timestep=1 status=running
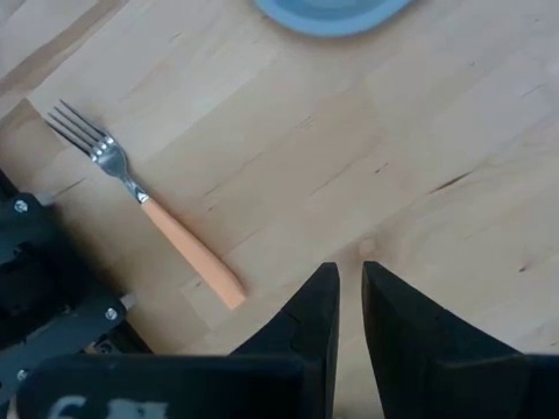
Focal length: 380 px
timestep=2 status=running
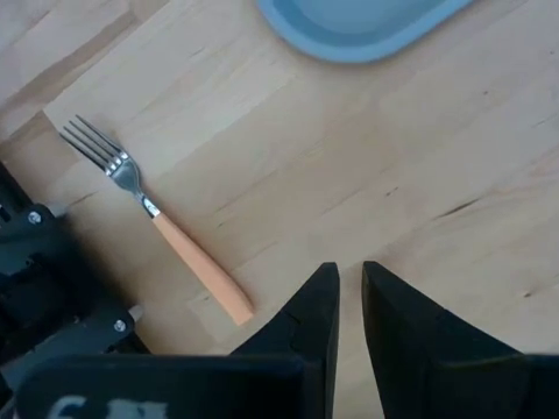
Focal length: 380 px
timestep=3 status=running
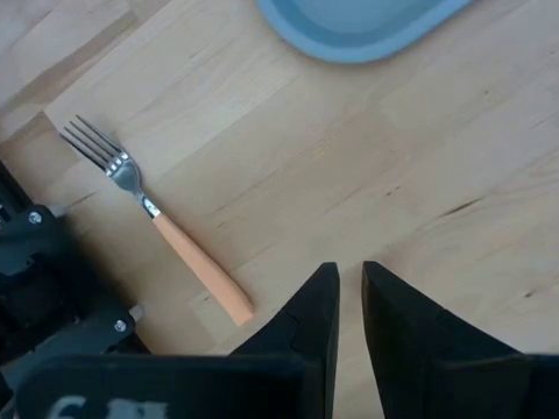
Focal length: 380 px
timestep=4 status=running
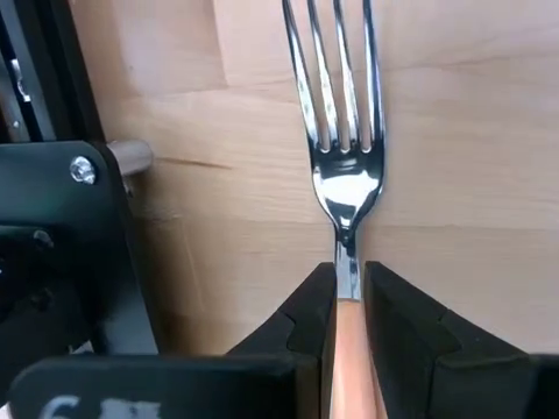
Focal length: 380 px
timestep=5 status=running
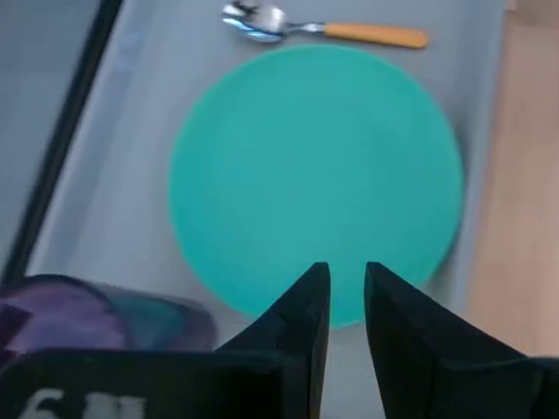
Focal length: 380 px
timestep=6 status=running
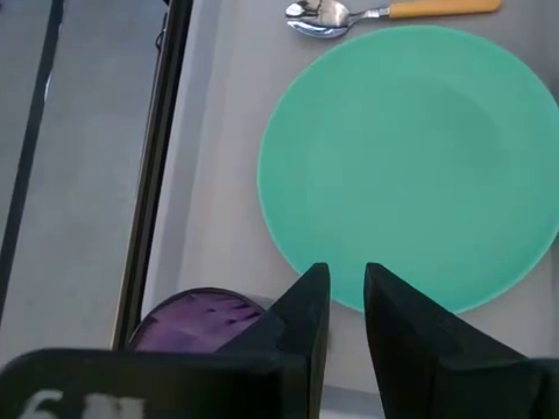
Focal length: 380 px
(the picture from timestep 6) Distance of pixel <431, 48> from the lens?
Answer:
32.3 centimetres
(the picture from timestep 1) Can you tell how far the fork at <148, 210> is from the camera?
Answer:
29.7 centimetres
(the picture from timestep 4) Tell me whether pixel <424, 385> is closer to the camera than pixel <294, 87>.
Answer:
yes
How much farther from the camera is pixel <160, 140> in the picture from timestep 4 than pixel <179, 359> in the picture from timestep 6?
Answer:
10.4 centimetres
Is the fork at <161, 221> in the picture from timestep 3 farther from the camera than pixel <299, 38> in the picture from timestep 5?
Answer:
no
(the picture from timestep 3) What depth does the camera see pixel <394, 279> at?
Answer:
9.0 centimetres
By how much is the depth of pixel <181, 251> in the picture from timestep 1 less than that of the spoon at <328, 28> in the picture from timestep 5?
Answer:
6.2 centimetres
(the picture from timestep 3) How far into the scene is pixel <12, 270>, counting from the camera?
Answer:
30.2 centimetres
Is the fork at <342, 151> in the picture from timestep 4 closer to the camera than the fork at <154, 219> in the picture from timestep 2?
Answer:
yes
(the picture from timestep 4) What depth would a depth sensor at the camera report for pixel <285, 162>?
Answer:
12.1 centimetres
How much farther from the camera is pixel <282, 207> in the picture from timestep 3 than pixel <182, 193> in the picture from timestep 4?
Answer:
14.5 centimetres
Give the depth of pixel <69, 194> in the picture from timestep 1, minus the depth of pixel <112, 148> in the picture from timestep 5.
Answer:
-6.4 centimetres
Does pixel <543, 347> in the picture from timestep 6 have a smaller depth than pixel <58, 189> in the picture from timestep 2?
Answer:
yes
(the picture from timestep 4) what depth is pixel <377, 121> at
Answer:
10.5 centimetres
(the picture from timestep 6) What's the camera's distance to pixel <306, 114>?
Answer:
35.1 centimetres
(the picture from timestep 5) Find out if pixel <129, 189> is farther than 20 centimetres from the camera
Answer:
yes
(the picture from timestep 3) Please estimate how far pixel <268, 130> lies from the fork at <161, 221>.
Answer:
10.9 centimetres
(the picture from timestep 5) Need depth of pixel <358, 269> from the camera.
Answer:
30.5 centimetres
